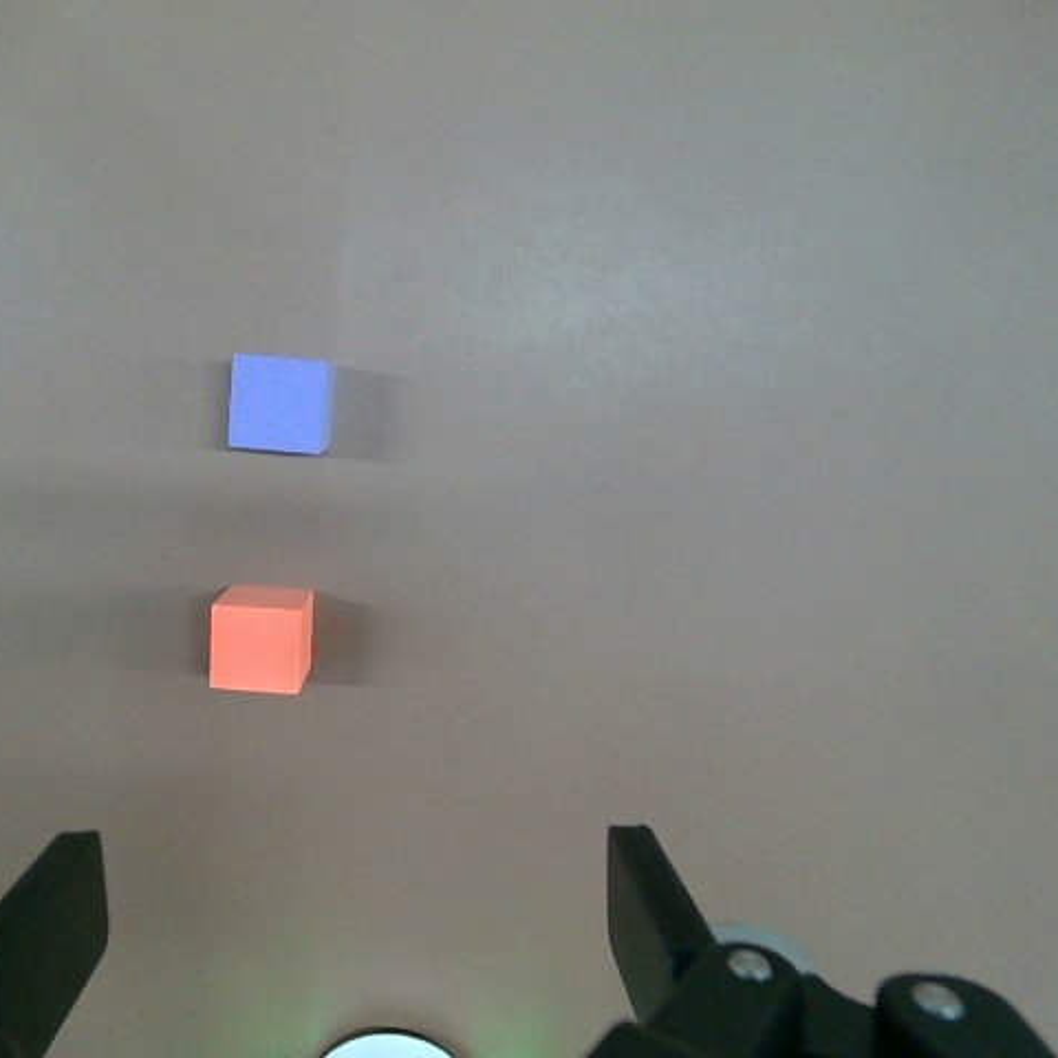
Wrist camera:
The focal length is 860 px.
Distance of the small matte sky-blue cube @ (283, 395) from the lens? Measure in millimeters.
551 mm
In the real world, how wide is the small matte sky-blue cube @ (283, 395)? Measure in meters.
0.066 m
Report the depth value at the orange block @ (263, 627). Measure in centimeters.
58.1 cm
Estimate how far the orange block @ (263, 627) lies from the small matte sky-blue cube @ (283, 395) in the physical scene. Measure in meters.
0.156 m
